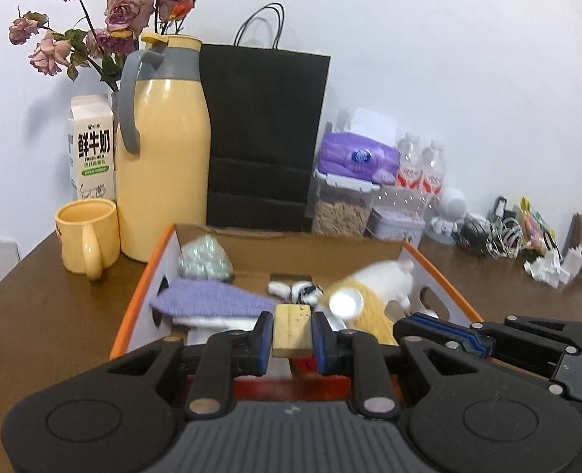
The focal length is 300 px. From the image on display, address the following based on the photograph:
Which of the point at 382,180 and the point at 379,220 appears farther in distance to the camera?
the point at 379,220

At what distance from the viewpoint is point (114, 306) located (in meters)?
0.296

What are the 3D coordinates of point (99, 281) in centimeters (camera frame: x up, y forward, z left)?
(-5.7, 32.9, 25.1)

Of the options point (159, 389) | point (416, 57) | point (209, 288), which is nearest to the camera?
point (159, 389)

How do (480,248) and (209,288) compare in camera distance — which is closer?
(209,288)

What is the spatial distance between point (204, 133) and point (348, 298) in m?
0.282

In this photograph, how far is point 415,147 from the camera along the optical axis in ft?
1.949

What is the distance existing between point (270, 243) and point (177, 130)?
0.187 meters

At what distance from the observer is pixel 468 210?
69.4 cm

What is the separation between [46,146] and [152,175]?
1.569 ft

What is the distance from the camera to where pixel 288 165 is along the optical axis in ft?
1.639

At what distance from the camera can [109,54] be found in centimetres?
37.7

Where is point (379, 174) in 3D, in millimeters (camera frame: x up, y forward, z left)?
(106, 482, -149)

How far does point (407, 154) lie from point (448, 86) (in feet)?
0.673

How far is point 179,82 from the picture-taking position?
0.323 meters

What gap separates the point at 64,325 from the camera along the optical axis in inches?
9.75

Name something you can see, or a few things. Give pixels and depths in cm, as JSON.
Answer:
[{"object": "pale wooden block", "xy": [292, 330], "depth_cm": 12.8}, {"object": "brown desk", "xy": [56, 310], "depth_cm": 26.1}, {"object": "cardboard box", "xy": [132, 310], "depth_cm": 20.1}, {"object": "green glittery ball", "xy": [204, 259], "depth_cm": 32.9}, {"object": "white-and-orange plush toy", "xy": [375, 290], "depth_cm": 27.9}, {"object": "purple cloth", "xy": [212, 300], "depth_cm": 26.9}]

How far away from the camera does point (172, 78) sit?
0.316 meters
